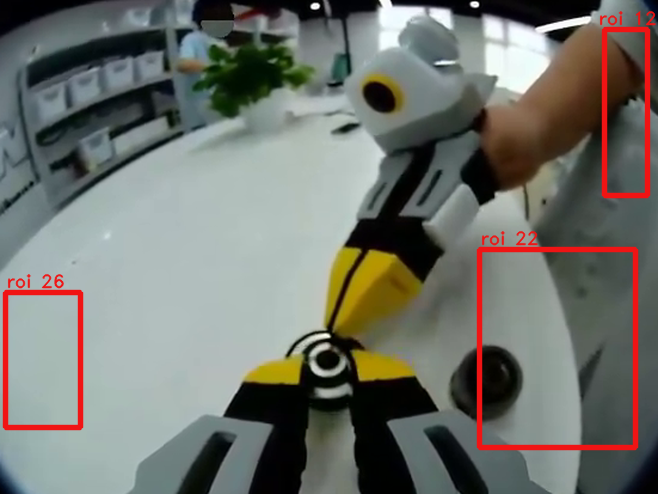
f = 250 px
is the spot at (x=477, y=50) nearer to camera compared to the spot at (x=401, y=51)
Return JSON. {"result": false}
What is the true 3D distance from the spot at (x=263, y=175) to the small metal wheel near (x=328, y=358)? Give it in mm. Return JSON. {"result_mm": 333}
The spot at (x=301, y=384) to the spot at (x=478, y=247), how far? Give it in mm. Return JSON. {"result_mm": 200}
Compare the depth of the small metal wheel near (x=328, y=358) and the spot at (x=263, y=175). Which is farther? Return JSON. {"result": "spot at (x=263, y=175)"}
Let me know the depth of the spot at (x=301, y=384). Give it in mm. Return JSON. {"result_mm": 84}
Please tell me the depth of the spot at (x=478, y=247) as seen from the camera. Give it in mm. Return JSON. {"result_mm": 208}
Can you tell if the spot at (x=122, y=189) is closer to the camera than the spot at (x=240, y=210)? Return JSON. {"result": false}
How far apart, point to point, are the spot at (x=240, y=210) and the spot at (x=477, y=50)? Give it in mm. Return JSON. {"result_mm": 5405}
